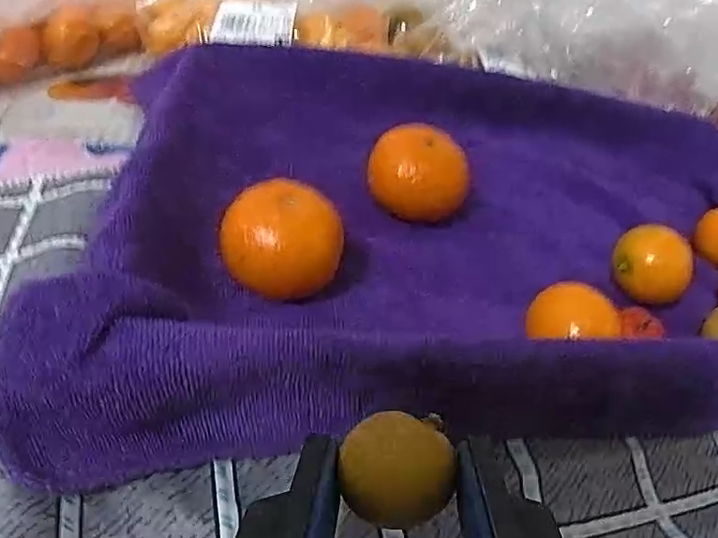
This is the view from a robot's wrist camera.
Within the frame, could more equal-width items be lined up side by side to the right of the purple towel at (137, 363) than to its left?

yes

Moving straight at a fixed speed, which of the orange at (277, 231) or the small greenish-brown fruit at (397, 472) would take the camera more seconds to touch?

the orange

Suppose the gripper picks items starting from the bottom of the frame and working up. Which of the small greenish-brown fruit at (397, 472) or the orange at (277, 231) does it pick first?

the small greenish-brown fruit

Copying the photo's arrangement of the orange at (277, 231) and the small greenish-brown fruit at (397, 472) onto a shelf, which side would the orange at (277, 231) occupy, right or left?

left

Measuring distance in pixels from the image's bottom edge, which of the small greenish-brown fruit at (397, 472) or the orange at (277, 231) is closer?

the small greenish-brown fruit

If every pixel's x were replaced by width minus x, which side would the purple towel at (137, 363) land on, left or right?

right

